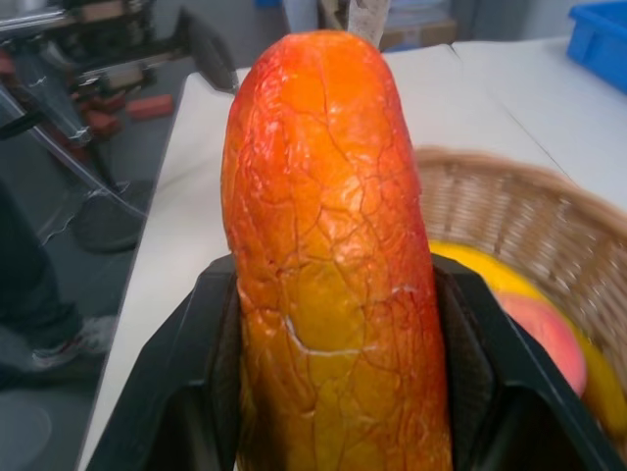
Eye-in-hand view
(1) Which sits in front relative to the camera, pixel column 45, row 363 or pixel column 338, row 70?
Solution: pixel column 338, row 70
(2) Which sits in front relative to the camera, pixel column 476, row 253 or pixel column 263, row 412?
Solution: pixel column 263, row 412
(3) Which sits in front relative to the camera, pixel column 112, row 383 or pixel column 285, row 358?
Solution: pixel column 285, row 358
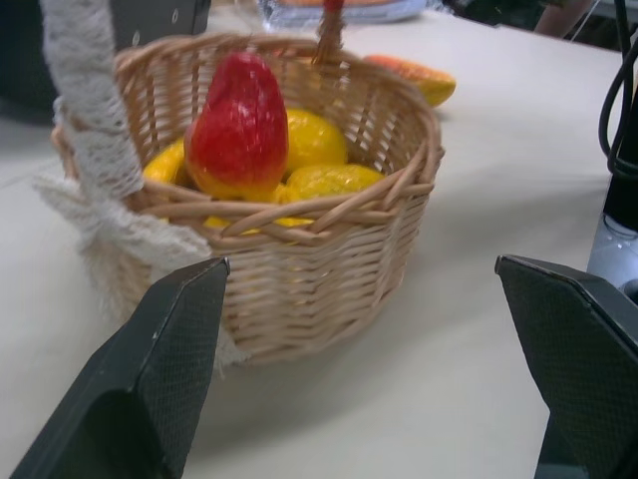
(4) Which sits in front relative to the camera, pixel column 188, row 397 or pixel column 401, row 255?
Solution: pixel column 188, row 397
(5) Which sits in front relative to the camera, pixel column 258, row 447 or pixel column 454, row 386?
Solution: pixel column 258, row 447
(6) Which sits in front relative to the camera, pixel column 328, row 225 or pixel column 129, row 346?
Solution: pixel column 129, row 346
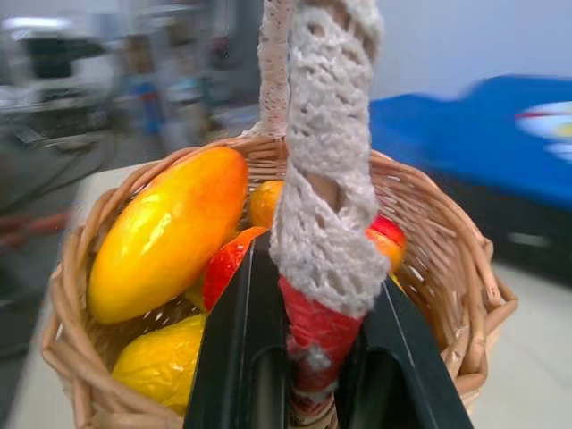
(7) Which sits in front relative to the camera, pixel column 398, row 208 or pixel column 331, row 131?
Solution: pixel column 331, row 131
(8) Which sits in front relative to the camera, pixel column 126, row 189 or pixel column 113, row 313?
Solution: pixel column 113, row 313
